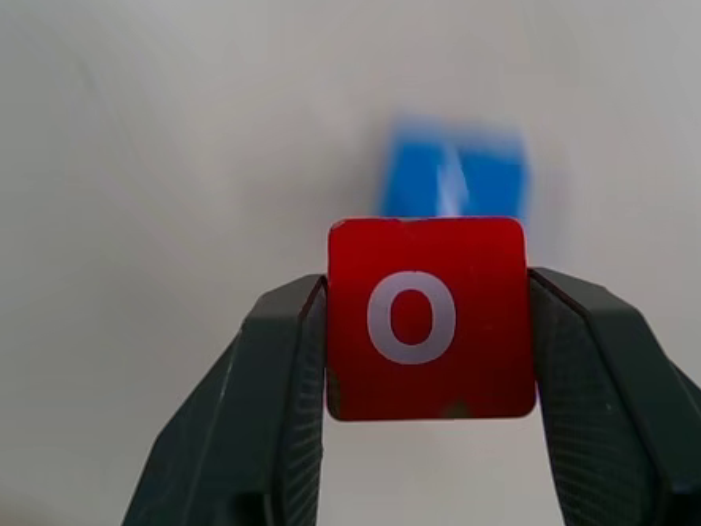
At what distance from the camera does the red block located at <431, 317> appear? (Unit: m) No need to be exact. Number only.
0.09
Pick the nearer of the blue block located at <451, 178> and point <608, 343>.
point <608, 343>
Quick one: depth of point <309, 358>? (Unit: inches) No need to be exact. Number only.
3
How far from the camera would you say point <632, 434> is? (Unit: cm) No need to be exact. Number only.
6
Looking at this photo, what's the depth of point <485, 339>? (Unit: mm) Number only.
94
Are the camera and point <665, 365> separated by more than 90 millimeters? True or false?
false
